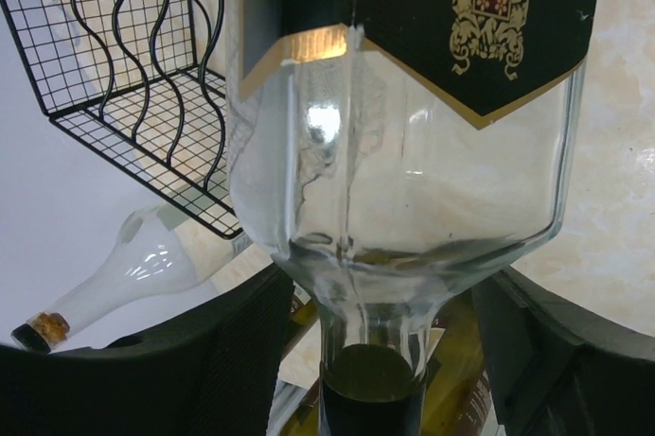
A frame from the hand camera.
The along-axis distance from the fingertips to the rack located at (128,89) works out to twenty-four centimetres.
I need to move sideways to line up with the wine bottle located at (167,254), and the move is nineteen centimetres to the left.
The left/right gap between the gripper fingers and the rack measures twenty-four centimetres to the left.
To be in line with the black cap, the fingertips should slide twenty-seven centimetres to the left.
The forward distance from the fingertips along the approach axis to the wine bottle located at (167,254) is twelve centimetres.
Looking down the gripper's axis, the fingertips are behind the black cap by four centimetres.
